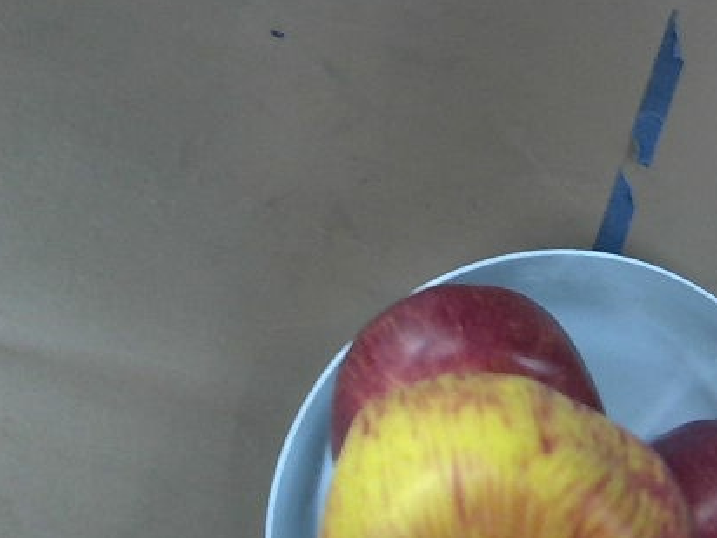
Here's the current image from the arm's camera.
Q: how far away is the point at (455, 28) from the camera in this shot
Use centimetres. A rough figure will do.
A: 26 cm.
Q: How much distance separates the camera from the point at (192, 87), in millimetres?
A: 266 mm.
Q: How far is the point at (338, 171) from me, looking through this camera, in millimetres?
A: 267 mm.
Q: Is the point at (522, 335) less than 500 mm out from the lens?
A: Yes.
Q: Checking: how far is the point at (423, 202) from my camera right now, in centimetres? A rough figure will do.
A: 27 cm.
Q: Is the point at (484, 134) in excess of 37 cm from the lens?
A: No.
